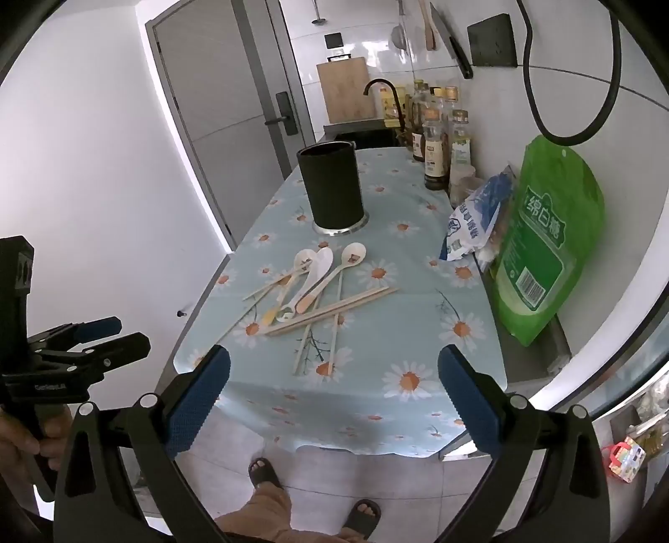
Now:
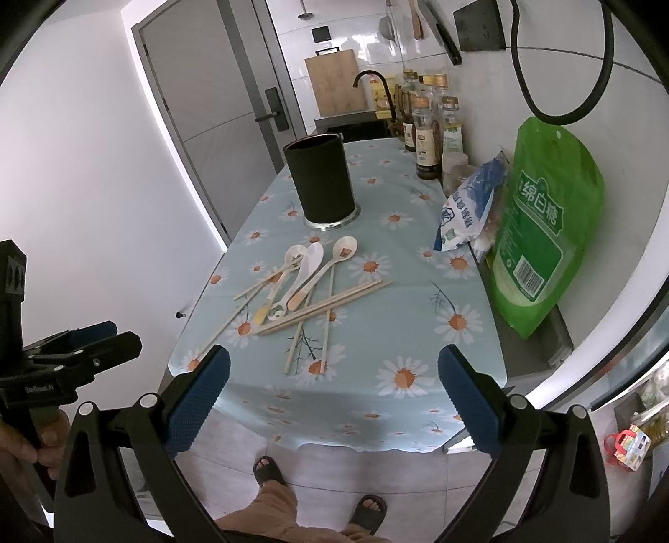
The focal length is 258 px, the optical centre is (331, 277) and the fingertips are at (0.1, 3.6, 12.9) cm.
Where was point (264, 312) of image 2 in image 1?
[273, 313]
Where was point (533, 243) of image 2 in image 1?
[536, 255]
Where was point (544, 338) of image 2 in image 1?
[544, 346]
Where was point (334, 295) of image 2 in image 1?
[342, 299]
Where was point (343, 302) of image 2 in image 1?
[351, 307]
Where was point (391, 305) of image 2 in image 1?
[398, 311]
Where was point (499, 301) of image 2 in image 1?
[502, 310]
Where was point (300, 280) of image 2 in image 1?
[309, 284]
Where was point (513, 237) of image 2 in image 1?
[517, 249]
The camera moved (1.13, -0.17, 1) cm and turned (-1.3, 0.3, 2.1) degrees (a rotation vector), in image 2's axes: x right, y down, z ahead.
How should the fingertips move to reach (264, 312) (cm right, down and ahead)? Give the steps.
Same point in image 1: (273, 313)
Lens distortion: small
With the camera's turn undone = (273, 313) rotated by (1.3, -0.3, -2.1) degrees = (273, 309)
Disparity in x = 273 − 264 = 9 px, too small to triangulate
Depth ≈ 36.0 cm
Right of the camera ≈ -9.6 cm
Down from the camera ≈ 5.1 cm
From the fingertips = (right, down, depth) − fingertips = (-9.6, 5.1, 36.0) − (0.1, 3.6, 12.9) = (-9.7, 1.5, 23.1) cm
Between the fingers? no
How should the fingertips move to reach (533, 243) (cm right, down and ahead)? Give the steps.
Same point in image 1: (536, 255)
Lens distortion: too large to triangulate
Depth ≈ 20.5 cm
Right of the camera ≈ 21.0 cm
Down from the camera ≈ -3.5 cm
From the fingertips = (right, down, depth) − fingertips = (21.0, -3.5, 20.5) − (0.1, 3.6, 12.9) = (20.9, -7.1, 7.6) cm
Between the fingers? no
